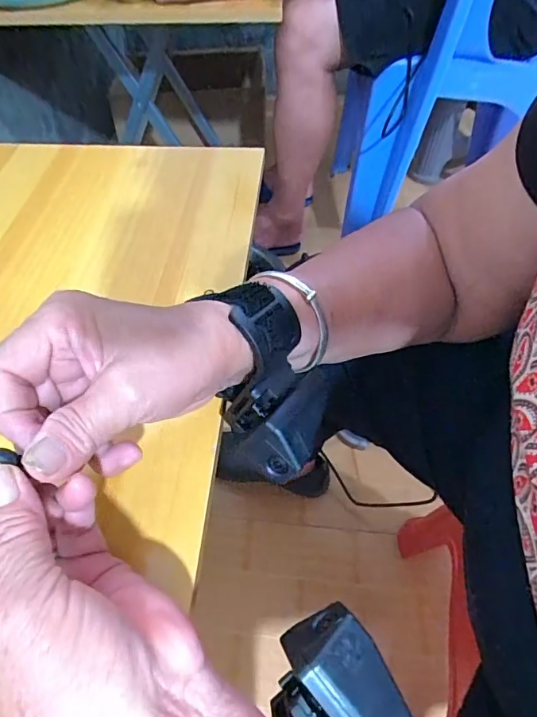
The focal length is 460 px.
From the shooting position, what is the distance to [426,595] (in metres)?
0.653

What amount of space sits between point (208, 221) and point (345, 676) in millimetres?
320

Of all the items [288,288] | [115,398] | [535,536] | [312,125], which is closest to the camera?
[115,398]

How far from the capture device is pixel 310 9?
68.4 cm

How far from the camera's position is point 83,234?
1.184 feet

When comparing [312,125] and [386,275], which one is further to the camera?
[312,125]

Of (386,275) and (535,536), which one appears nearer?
(535,536)

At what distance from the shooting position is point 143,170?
0.420 m

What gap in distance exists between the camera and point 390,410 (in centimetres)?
41.2

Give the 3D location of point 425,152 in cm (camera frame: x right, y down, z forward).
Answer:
(36.8, -48.6, 118.4)

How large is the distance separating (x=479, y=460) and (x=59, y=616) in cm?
35.1

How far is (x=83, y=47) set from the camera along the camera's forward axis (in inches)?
35.12

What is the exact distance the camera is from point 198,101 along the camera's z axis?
1084 millimetres

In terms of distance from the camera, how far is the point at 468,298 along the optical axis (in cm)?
29.9

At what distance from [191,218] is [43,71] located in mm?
859

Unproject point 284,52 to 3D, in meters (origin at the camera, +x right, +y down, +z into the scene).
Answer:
(0.019, -0.447, 0.724)

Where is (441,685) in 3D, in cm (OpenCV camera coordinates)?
(22.1, 42.3, 57.5)

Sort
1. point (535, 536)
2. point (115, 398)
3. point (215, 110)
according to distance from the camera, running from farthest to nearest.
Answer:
point (215, 110), point (535, 536), point (115, 398)

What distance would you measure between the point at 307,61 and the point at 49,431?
755 mm

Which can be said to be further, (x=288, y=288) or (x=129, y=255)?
(x=129, y=255)

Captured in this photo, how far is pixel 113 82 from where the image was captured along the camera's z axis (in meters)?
1.018

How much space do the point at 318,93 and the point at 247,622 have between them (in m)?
0.826

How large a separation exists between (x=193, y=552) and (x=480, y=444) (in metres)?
0.278
